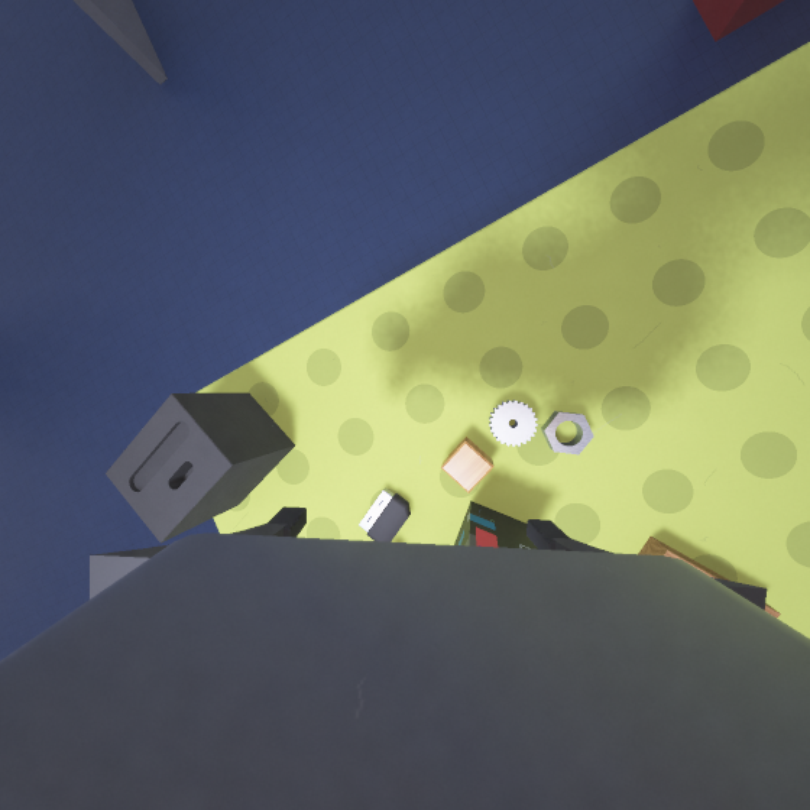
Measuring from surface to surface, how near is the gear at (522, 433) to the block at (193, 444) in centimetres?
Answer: 15
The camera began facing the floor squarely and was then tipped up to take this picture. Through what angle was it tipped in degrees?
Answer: 12
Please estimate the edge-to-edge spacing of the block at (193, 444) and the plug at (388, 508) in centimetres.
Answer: 8
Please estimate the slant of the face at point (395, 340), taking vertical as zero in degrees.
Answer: 90
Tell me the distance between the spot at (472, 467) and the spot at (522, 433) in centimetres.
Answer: 4
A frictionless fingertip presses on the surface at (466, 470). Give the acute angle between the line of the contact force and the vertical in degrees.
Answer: 0
